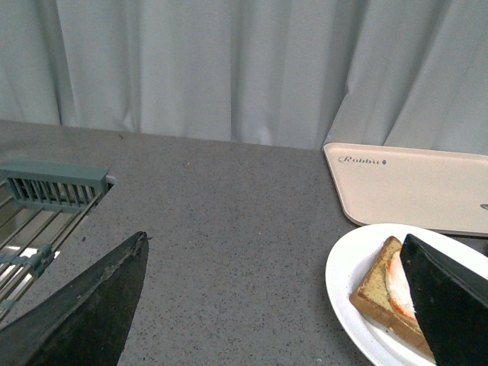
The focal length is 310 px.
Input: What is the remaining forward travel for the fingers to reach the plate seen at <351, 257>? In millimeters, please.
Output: ~201 mm
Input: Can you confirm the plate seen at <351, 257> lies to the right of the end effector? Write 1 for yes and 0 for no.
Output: 1
